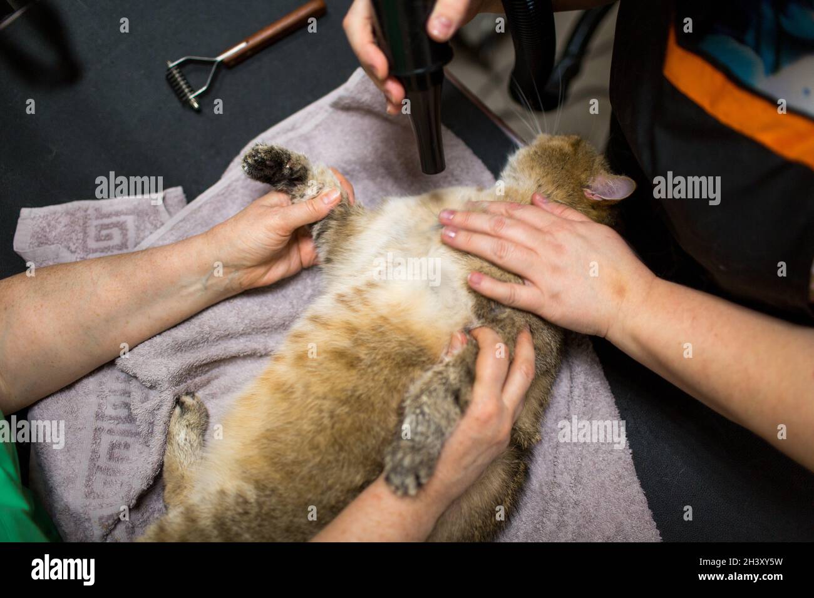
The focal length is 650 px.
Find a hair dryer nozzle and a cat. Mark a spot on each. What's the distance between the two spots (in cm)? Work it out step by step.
Hair dryer nozzle: at (428, 127), depth ≈ 53.9 cm
Cat: at (374, 367), depth ≈ 54.0 cm
Offset across the image ≈ 20.5 cm
Depth offset = 54.0 − 53.9 = 0.1 cm
Total distance = √(offset across the image² + depth offset²) = √(20.5² + 0.1²) = 20.5 cm
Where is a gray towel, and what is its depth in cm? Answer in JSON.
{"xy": [252, 333], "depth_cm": 66.3}
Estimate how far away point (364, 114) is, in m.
0.732
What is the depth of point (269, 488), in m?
0.522
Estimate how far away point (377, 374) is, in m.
0.538
